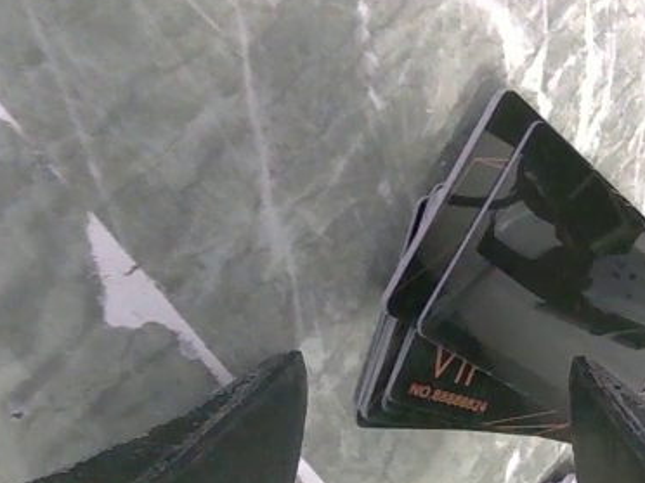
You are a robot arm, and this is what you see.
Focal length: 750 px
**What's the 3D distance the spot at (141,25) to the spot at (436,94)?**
5.9 cm

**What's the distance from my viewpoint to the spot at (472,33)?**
15.7 cm

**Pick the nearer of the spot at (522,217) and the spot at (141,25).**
The spot at (141,25)

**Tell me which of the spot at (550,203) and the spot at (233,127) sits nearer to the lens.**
The spot at (233,127)

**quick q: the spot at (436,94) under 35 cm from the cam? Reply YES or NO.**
YES

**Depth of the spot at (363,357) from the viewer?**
16.4 cm

